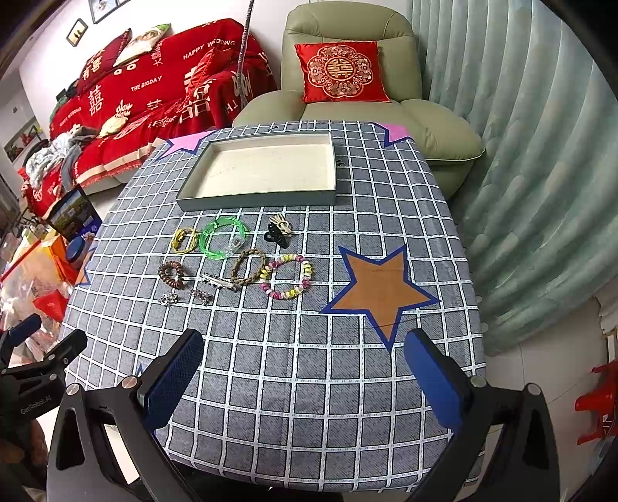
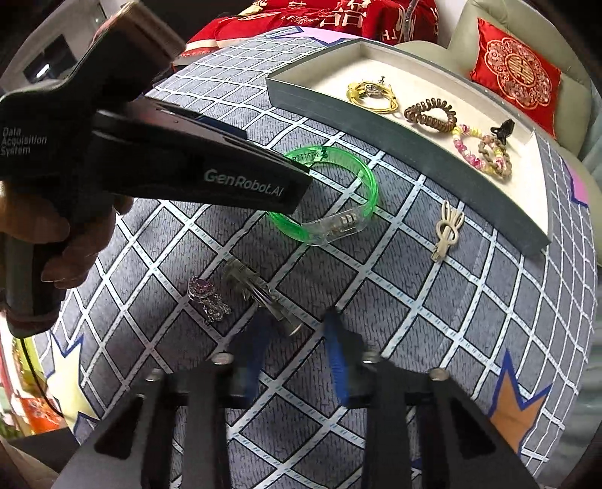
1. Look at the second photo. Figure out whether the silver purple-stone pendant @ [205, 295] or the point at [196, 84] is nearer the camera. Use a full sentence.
Of the point at [196, 84] and the silver purple-stone pendant @ [205, 295], the one in front from the camera's view is the silver purple-stone pendant @ [205, 295].
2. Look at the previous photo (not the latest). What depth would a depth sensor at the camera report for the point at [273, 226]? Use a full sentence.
Relative to the camera, the point at [273, 226] sits at a depth of 345 mm.
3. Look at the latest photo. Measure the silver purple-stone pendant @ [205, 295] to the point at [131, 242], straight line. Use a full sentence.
The point at [131, 242] lies at a distance from the silver purple-stone pendant @ [205, 295] of about 95 mm.
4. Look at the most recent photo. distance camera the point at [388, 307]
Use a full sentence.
The distance between the lens and the point at [388, 307] is 127 mm.
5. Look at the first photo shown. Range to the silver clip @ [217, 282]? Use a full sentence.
The distance from the camera to the silver clip @ [217, 282] is 324 mm.
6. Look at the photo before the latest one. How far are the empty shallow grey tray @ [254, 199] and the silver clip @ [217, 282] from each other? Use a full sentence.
The empty shallow grey tray @ [254, 199] and the silver clip @ [217, 282] are 154 mm apart.
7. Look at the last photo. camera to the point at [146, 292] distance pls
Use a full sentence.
From where the picture was taken, the point at [146, 292] is about 143 mm away.
